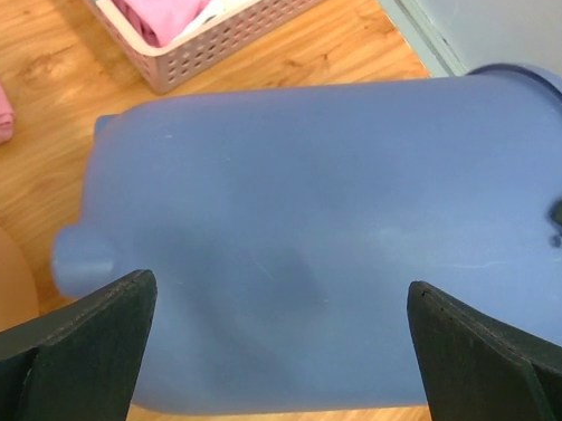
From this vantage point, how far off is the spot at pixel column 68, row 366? 0.089 meters
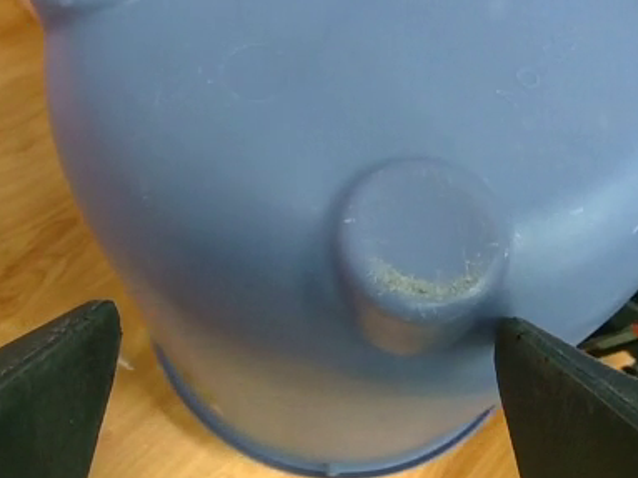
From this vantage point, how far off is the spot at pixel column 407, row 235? 0.131 meters
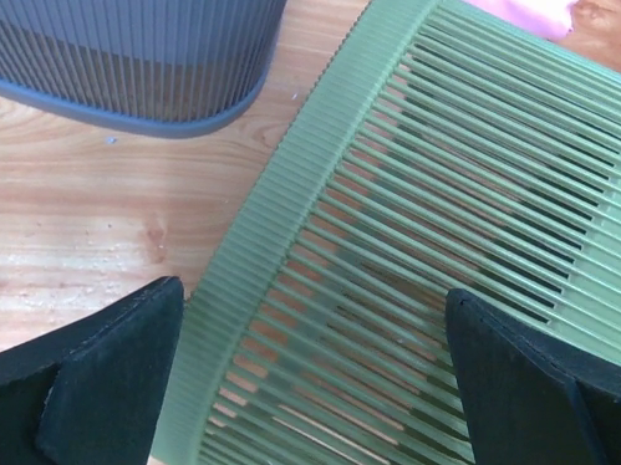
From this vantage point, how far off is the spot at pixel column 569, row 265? 0.153 meters
